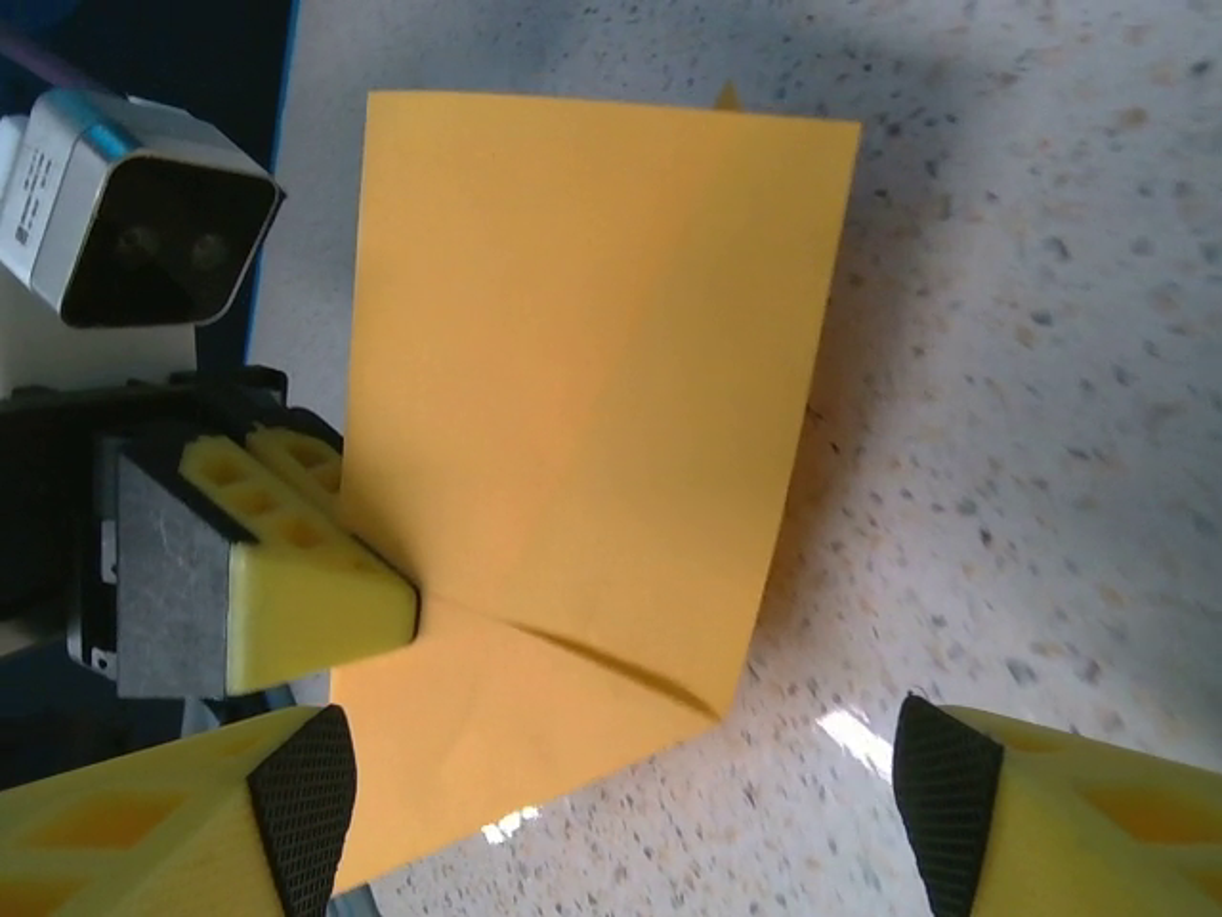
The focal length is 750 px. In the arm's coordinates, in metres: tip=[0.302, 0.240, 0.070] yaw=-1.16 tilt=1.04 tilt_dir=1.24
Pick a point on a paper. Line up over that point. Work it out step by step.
Paper: pixel (592, 277)
Where the gripper would land: (900, 696)
Offset right in the picture ≈ -0.025 m
Offset up in the picture ≈ 0.074 m
Picture right, in the arm's axes = (cos(yaw), sin(yaw)) = (cos(-1.16), sin(-1.16)) = (0.399, -0.917)
Picture up, in the arm's axes = (-sin(yaw), cos(yaw)) = (0.917, 0.399)
Move = offset right × picture right + offset up × picture up = -0.025 × (0.399, -0.917) + 0.074 × (0.917, 0.399) = (0.058, 0.052) m
Goal = tip + move = (0.302, 0.240) + (0.058, 0.052) = (0.360, 0.292) m
Length of the move = √(0.058² + 0.052²) = 0.078 m
Lined up before the move (within 0.02 m)? 0.078 ≥ 0.02, so no
